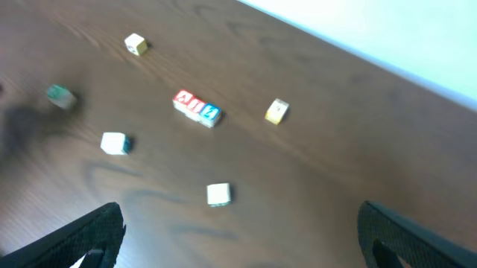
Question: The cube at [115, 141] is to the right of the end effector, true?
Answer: no

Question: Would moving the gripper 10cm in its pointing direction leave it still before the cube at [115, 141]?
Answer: yes

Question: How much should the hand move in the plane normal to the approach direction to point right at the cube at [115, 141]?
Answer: left by 21.4cm, then down by 11.8cm

